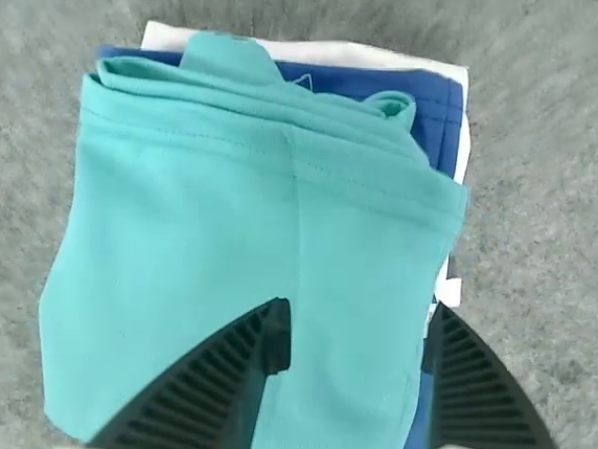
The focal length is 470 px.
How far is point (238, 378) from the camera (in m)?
0.10
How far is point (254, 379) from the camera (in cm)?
10.8
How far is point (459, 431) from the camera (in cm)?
8.4
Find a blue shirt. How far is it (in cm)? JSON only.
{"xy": [440, 111], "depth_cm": 18.1}
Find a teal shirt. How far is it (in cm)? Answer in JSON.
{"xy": [243, 257], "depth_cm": 17.1}
